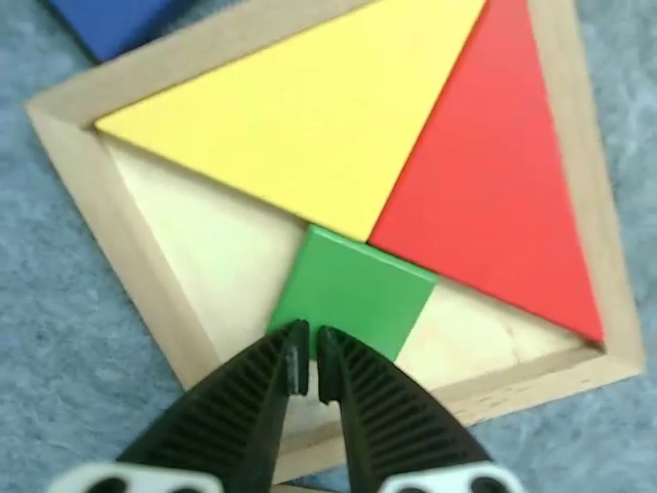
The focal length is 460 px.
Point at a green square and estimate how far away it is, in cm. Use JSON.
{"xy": [354, 293], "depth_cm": 11.8}
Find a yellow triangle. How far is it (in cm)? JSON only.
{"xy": [309, 114], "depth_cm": 10.4}
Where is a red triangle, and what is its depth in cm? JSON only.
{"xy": [493, 196], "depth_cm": 11.0}
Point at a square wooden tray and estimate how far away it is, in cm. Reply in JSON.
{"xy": [116, 229], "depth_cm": 11.3}
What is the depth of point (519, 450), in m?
0.144
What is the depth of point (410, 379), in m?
0.100
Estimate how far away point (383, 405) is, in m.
0.092
